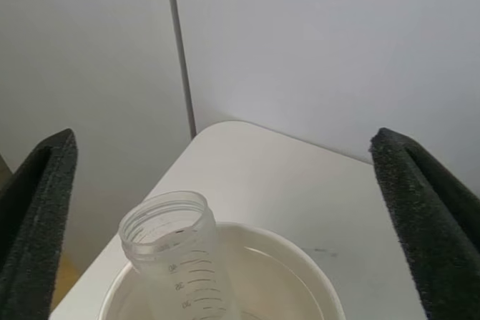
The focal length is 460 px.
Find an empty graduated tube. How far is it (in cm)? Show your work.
Pixel: (177, 268)
Edges: (153, 317), (231, 289)
Size in pixels = √((231 − 153)² + (317 − 289)²) = 83 px
Physical size ≈ 3.4 cm
Distance from the camera = focal length × physical size ÷ size in pixels = 460 × 3.4 ÷ 83 = 18.8 cm
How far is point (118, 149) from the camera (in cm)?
54.2
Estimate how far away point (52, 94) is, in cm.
53.4
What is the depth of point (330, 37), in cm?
27.5
